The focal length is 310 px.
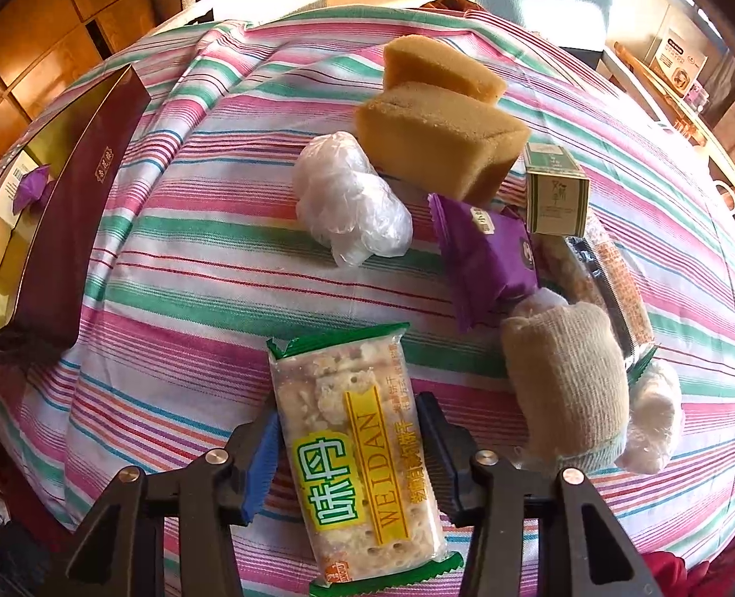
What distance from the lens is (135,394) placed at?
11.0cm

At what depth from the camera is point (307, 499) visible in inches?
3.48

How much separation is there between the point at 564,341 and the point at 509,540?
6.9cm

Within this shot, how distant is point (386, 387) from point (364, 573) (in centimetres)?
7.2

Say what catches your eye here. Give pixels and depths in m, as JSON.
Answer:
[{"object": "striped bedspread", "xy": [197, 266], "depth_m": 0.135}, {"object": "cracker packet", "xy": [357, 447], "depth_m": 0.094}]

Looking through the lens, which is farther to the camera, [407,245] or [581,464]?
[407,245]

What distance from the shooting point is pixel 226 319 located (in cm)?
12.6

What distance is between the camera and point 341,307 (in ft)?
0.430

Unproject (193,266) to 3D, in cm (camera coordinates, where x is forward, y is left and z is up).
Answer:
(13.5, 8.6, 1.7)

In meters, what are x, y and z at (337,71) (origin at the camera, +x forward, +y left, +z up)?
(0.201, 0.021, 0.186)

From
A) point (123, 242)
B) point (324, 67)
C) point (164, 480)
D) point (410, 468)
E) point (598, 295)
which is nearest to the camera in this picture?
point (164, 480)

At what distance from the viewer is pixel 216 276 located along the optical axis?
134 mm

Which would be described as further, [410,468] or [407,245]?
[407,245]

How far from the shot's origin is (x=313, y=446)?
0.312 feet

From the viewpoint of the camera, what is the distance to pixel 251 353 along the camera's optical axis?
0.121 meters

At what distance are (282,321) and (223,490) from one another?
0.077m

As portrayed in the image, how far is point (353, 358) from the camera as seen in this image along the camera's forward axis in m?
0.106

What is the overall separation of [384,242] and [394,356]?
47mm
